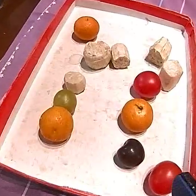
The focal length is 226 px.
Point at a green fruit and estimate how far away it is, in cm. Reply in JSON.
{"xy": [64, 98], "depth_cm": 23.7}
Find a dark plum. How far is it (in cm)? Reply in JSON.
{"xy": [130, 152], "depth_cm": 20.5}
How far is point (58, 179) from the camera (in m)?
0.213
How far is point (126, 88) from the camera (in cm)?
27.1
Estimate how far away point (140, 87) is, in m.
0.249
